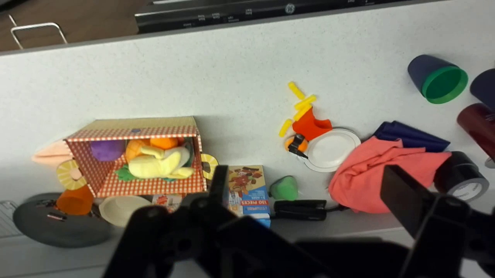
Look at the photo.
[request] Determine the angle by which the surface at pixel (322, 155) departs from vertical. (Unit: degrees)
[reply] 89
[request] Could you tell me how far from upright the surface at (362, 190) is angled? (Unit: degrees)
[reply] 81
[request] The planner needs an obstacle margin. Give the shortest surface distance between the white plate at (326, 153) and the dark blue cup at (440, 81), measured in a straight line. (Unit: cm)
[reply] 17.6
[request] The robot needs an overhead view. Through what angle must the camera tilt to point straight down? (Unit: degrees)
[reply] 39
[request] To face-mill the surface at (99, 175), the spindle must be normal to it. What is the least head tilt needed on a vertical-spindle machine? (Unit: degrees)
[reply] 68
